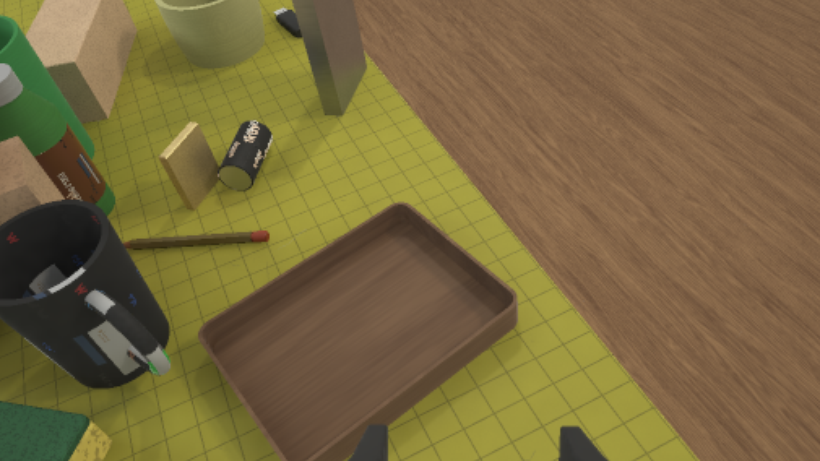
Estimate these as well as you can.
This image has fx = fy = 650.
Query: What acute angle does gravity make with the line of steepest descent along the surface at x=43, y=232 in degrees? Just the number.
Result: 3
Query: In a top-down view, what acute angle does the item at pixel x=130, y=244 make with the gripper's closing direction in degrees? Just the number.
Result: 1
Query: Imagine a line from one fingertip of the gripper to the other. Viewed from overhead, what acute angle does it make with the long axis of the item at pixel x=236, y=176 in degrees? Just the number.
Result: 83
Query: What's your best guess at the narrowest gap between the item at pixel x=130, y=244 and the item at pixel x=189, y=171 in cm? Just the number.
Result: 2.9
